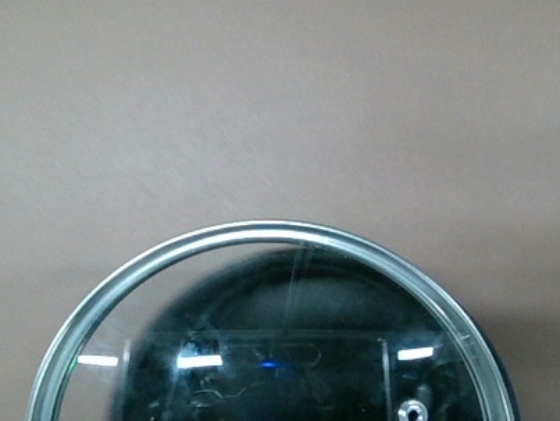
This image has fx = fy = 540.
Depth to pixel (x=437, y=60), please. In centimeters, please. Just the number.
29.1

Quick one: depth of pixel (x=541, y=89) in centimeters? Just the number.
28.8

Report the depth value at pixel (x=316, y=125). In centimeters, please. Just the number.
29.2

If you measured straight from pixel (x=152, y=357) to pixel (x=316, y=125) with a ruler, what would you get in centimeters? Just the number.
16.0

